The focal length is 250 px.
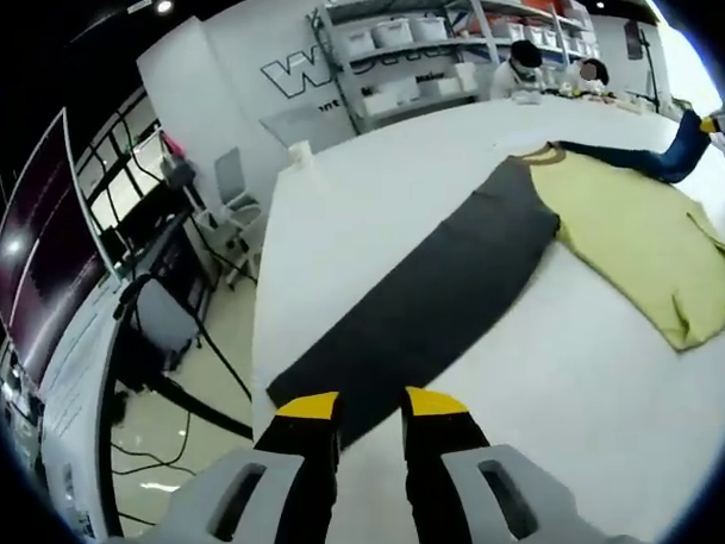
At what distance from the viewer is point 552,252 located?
0.618 feet

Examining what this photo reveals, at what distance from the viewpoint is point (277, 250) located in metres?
0.379

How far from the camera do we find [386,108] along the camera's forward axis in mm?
1777

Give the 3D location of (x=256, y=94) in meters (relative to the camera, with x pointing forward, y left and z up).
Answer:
(1.828, 1.030, 1.697)

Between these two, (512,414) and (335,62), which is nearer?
(512,414)

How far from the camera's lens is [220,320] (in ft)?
5.458

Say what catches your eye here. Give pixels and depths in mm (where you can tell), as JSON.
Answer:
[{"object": "white table", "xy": [545, 385], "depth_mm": 118}, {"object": "paper cup", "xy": [300, 152], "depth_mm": 725}, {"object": "yellow shirt", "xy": [641, 236]}, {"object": "long dark grey template mat", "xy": [426, 289], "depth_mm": 215}]

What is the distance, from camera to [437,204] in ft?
1.030

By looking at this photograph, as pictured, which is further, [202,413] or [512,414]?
[202,413]

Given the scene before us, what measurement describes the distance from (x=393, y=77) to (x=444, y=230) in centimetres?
266.5

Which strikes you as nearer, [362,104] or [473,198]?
[473,198]

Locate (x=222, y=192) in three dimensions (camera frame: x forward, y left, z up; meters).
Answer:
(1.816, 1.182, 0.670)

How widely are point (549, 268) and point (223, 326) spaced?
6.185 ft

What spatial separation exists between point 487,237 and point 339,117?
8.156 ft

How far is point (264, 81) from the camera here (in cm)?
177.9

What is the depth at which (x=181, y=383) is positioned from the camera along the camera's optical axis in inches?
51.99

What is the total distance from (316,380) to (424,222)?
0.214 m

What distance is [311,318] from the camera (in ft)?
0.795
